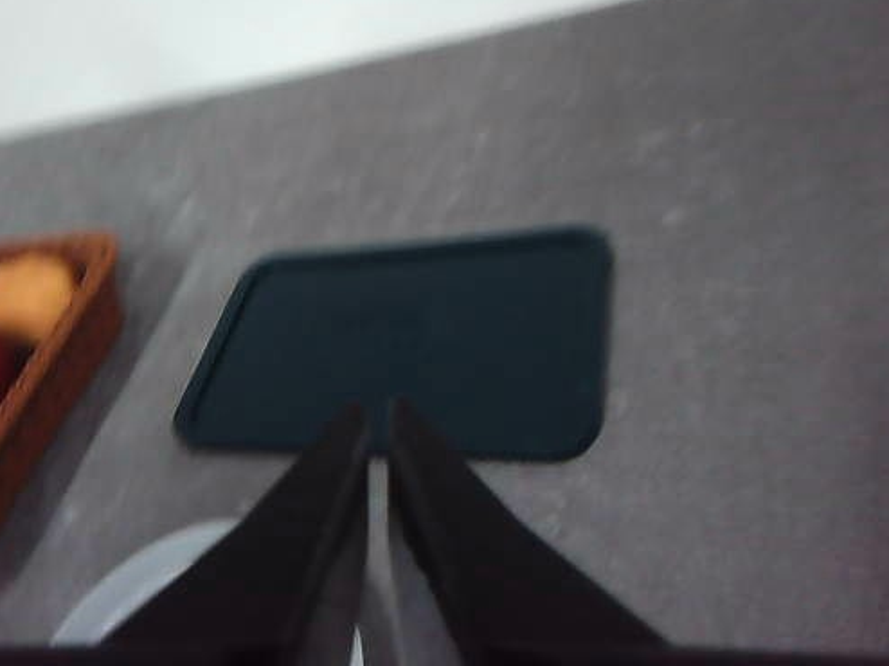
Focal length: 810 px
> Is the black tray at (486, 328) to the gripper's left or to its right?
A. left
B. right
B
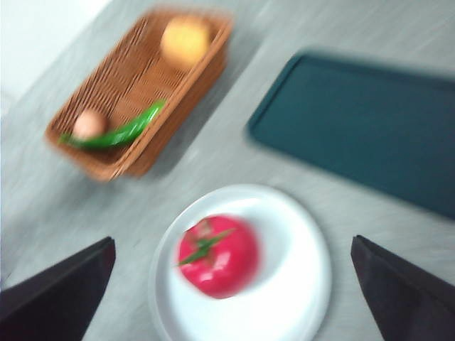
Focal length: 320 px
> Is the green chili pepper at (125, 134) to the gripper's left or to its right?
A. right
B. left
B
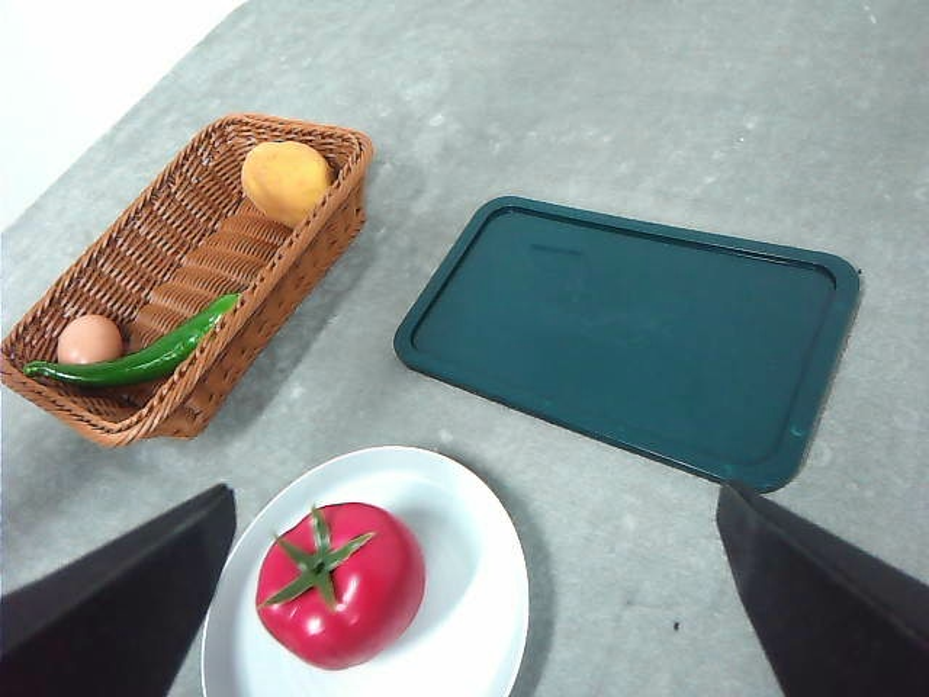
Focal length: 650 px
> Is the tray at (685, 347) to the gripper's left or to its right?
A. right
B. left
A
